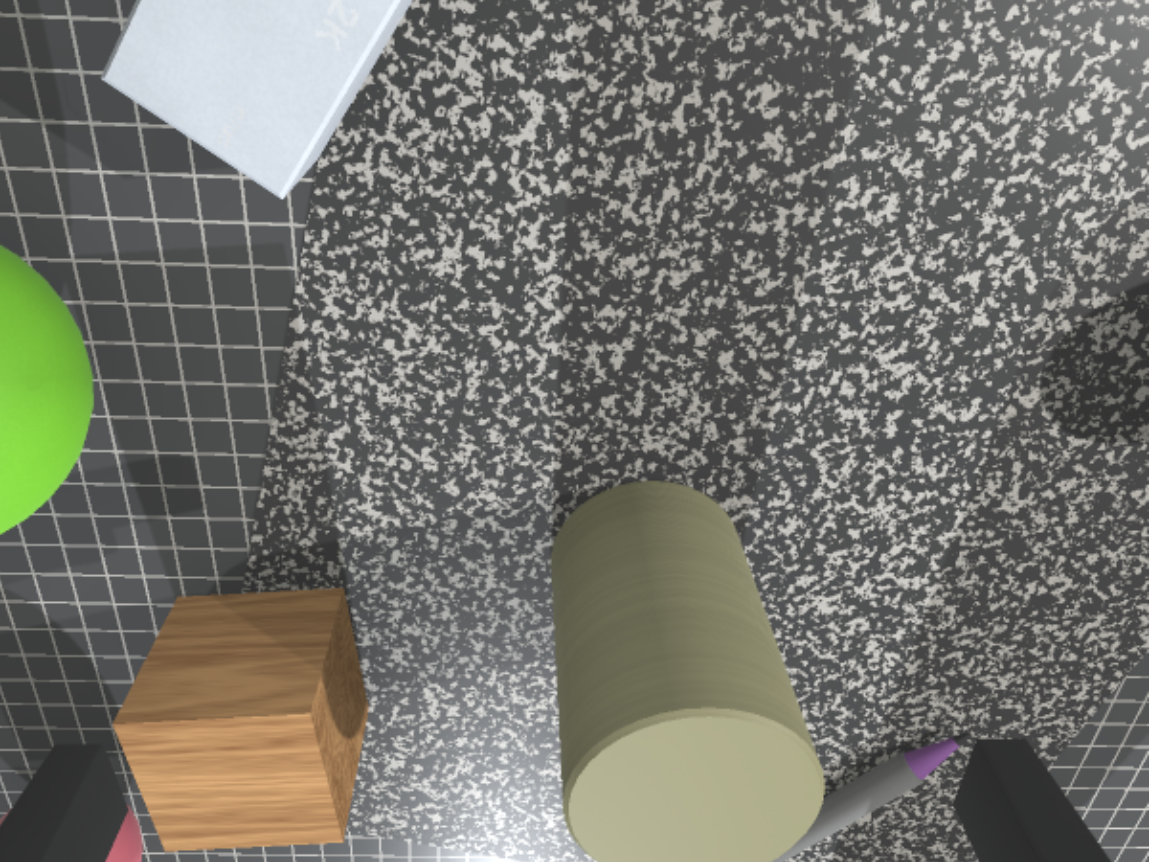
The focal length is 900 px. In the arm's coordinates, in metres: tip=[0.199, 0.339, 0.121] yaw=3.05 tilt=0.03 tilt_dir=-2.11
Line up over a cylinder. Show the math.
Cylinder: at (673, 694)
Going straight down, the gripper lands at: (530, 380)
Offset right in the picture ≈ 0.025 m
Offset up in the picture ≈ -0.028 m
Picture right, in the arm's axes = (cos(yaw), sin(yaw)) = (cos(3.05), sin(3.05)) = (-0.996, 0.091)
Picture up, in the arm's axes = (-sin(yaw), cos(yaw)) = (-0.091, -0.996)
Move = offset right × picture right + offset up × picture up = 0.025 × (-0.996, 0.091) + (-0.028) × (-0.091, -0.996) = (-0.022, 0.030) m
New position = tip + move = (0.199, 0.339) + (-0.022, 0.030) = (0.177, 0.369) m
Distance to move = √((-0.022)² + 0.030²) = 0.037 m
Lined up already (within 0.02 m)? 0.037 ≥ 0.02, so no
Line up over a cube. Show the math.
Cube: at (247, 721)
Going straight down, the gripper lands at: (530, 380)
Offset right in the picture ≈ -0.066 m
Offset up in the picture ≈ -0.062 m
Picture right, in the arm's axes = (cos(yaw), sin(yaw)) = (cos(3.05), sin(3.05)) = (-0.996, 0.091)
Picture up, in the arm's axes = (-sin(yaw), cos(yaw)) = (-0.091, -0.996)
Move = offset right × picture right + offset up × picture up = -0.066 × (-0.996, 0.091) + (-0.062) × (-0.091, -0.996) = (0.071, 0.056) m
New position = tip + move = (0.199, 0.339) + (0.071, 0.056) = (0.270, 0.395) m
Distance to move = √(0.071² + 0.056²) = 0.090 m
Lined up already (within 0.02 m)? 0.090 ≥ 0.02, so no
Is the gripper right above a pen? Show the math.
Pen: at (830, 818)
Going straight down, the gripper lands at: (530, 380)
Offset right in the picture ≈ 0.090 m
Offset up in the picture ≈ -0.147 m
Picture right, in the arm's axes = (cos(yaw), sin(yaw)) = (cos(3.05), sin(3.05)) = (-0.996, 0.091)
Picture up, in the arm's axes = (-sin(yaw), cos(yaw)) = (-0.091, -0.996)
Move = offset right × picture right + offset up × picture up = 0.090 × (-0.996, 0.091) + (-0.147) × (-0.091, -0.996) = (-0.076, 0.155) m
New position = tip + move = (0.199, 0.339) + (-0.076, 0.155) = (0.123, 0.494) m
Distance to move = √((-0.076)² + 0.155²) = 0.173 m
Lined up (within 0.02 m)? 0.173 ≥ 0.02, so no
